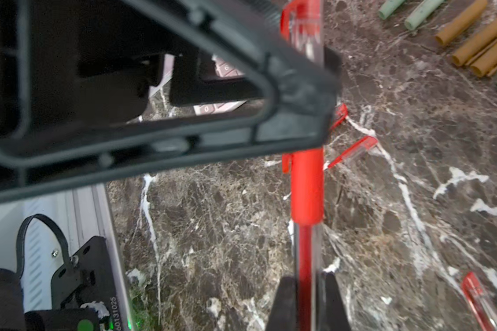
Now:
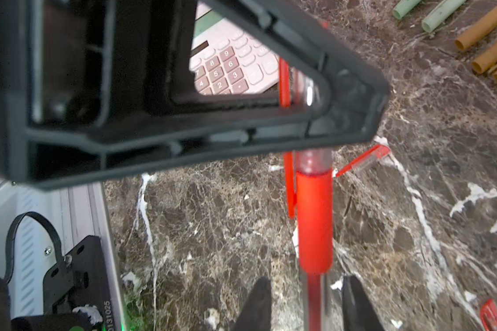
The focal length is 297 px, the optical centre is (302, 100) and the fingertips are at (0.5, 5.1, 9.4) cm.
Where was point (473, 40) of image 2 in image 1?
[452, 36]
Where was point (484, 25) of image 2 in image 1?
[462, 21]
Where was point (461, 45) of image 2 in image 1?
[441, 41]
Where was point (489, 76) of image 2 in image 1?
[467, 68]
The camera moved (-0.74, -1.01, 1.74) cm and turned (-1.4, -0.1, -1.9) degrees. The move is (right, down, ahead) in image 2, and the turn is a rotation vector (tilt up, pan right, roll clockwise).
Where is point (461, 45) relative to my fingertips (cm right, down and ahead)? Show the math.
Match in image 1: (441, 41)
Lens distortion: small
With the camera's turn undone = (441, 41) rotated by (1.4, 0.1, 1.9) degrees = (444, 38)
Parallax in x = 444 - 461 = -17 px
Pixels from centre = 444 - 302 = 142 px
Depth = (focal length * move right - pixels from centre * move ahead) / parallax = (297 * (-0.74) - 142 * 1.74) / (-17) = (-219.78 - 247.08) / (-17) = -466.86 / (-17) = 27.5 cm
Right of the camera: about 14.8 cm
Down from the camera: about -4.8 cm
Offset = (right, down, depth) - fingertips = (14.8, -4.8, 27.5) - (0.5, 5.1, 9.4) = (14.3, -9.9, 18.1) cm
Between the fingers? no
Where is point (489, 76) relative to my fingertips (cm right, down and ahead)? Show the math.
Match in image 1: (467, 68)
Lens distortion: small
With the camera's turn undone = (467, 68) rotated by (1.4, 0.1, 1.9) degrees = (469, 66)
Parallax in x = 469 - 489 = -20 px
Pixels from centre = 469 - 302 = 167 px
Depth = (focal length * move right - pixels from centre * move ahead) / parallax = (297 * (-0.74) - 167 * 1.74) / (-20) = (-219.78 - 290.58) / (-20) = -510.36 / (-20) = 25.5 cm
Right of the camera: about 16.1 cm
Down from the camera: about -1.9 cm
Offset = (right, down, depth) - fingertips = (16.1, -1.9, 25.5) - (0.5, 5.1, 9.4) = (15.6, -7.0, 16.1) cm
Between the fingers? no
